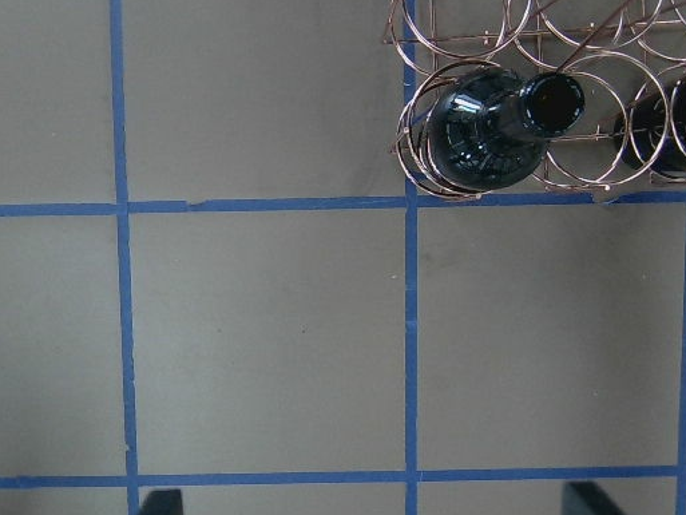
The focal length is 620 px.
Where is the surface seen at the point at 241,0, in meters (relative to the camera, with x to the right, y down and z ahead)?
(-0.084, -0.211, 0.508)

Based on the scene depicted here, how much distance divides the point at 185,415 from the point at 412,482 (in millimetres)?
207

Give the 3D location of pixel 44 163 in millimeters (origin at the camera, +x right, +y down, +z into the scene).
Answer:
(-251, -79, 514)

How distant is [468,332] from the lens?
20.98 inches

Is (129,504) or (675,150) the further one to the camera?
(129,504)

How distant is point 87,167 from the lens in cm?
51.5

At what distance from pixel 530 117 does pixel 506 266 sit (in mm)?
273

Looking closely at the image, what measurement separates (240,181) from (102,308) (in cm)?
16.1

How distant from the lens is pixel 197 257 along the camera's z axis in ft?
1.716

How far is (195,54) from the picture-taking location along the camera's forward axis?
1.676ft

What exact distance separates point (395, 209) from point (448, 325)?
0.110m

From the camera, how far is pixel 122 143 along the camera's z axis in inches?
20.26

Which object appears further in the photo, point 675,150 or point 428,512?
point 428,512

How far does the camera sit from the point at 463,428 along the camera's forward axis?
539 mm

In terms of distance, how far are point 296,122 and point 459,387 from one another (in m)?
0.266

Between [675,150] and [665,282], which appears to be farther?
[665,282]

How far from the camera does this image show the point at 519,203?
0.526 metres

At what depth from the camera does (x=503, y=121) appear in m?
0.310

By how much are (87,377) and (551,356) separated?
40.1 cm

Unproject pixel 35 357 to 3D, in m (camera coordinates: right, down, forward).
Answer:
(-0.266, 0.087, 0.526)

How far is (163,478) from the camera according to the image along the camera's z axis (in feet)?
1.759
